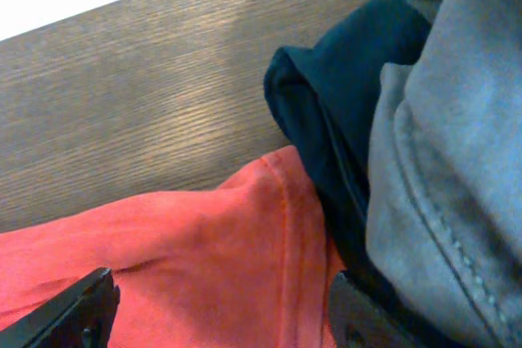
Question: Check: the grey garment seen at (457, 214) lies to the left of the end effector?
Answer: No

